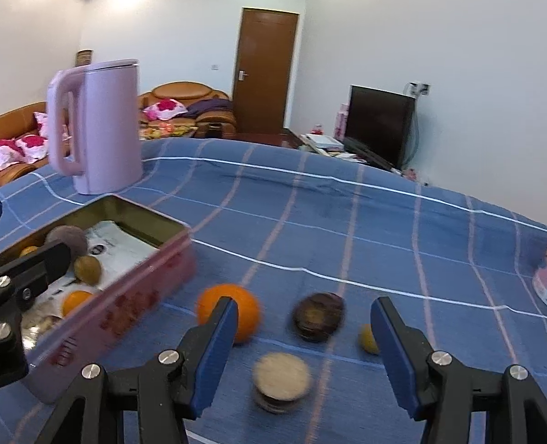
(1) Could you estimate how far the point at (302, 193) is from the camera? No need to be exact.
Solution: 39 centimetres
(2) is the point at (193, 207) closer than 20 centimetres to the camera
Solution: No
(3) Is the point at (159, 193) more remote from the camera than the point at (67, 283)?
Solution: Yes
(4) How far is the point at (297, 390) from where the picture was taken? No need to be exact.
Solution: 14 centimetres
